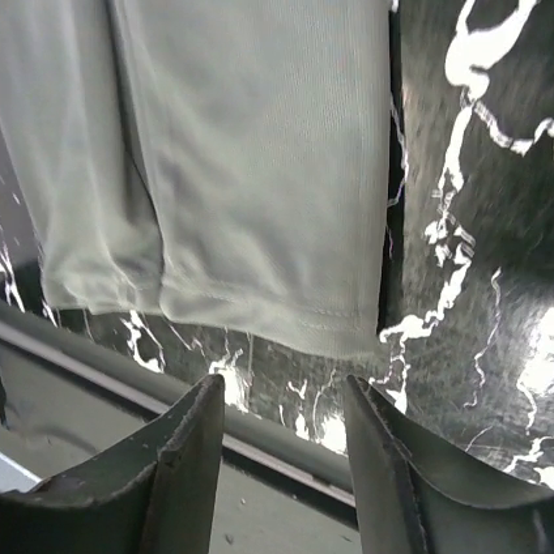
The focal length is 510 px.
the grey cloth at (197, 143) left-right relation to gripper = left
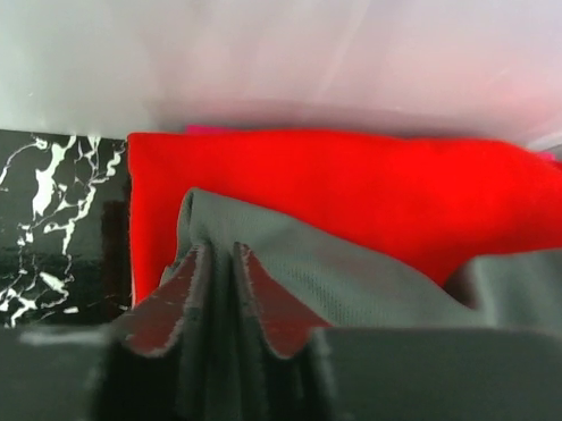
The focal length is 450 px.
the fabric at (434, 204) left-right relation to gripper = right
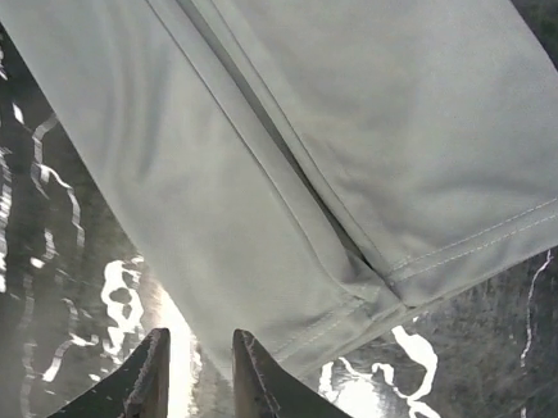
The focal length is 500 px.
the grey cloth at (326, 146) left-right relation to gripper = right
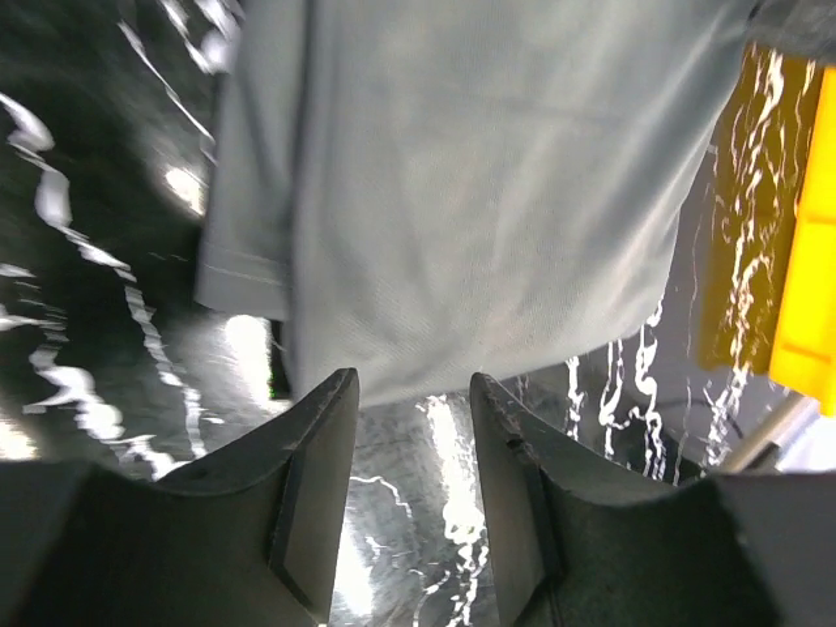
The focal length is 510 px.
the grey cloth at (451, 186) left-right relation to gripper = right
